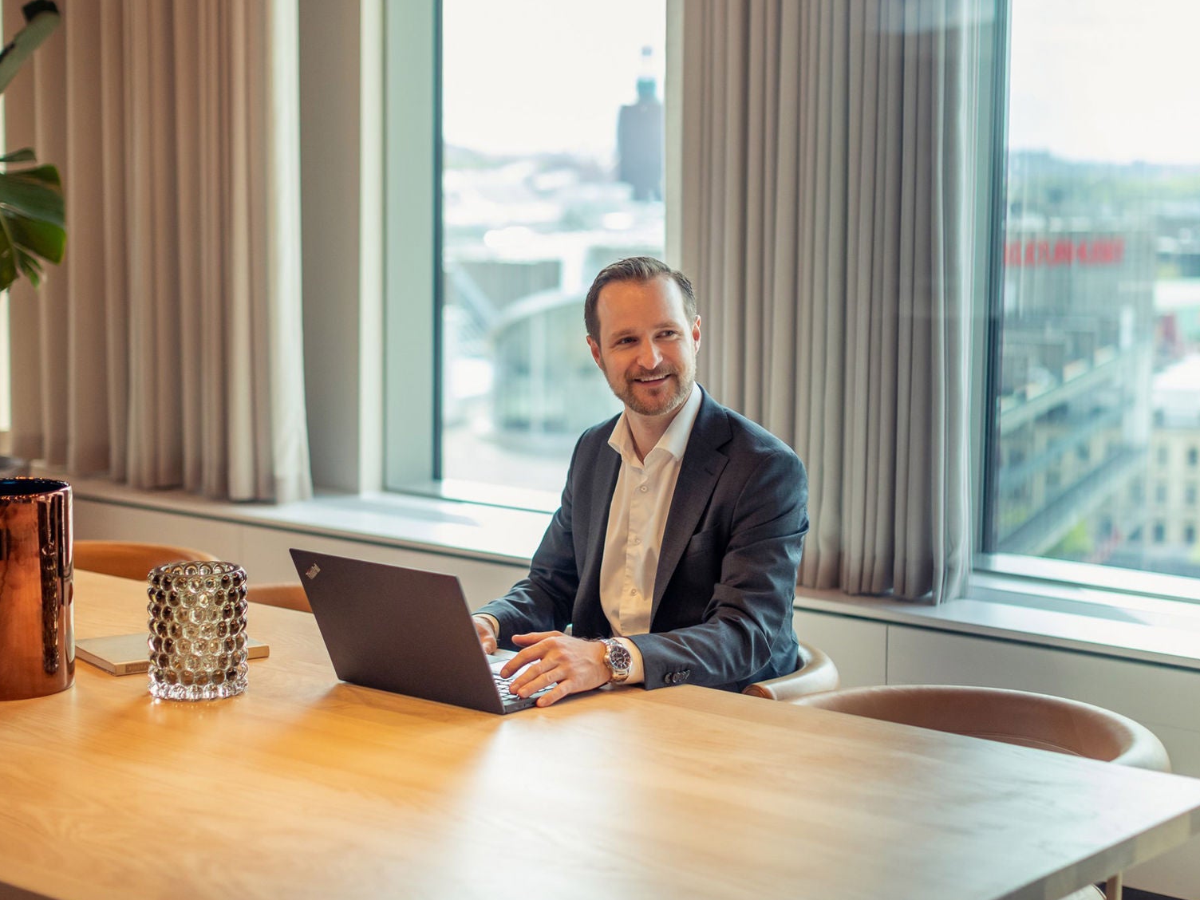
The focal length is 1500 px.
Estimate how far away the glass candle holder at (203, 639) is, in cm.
190.7
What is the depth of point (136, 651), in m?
2.09
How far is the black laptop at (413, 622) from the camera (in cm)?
186.3
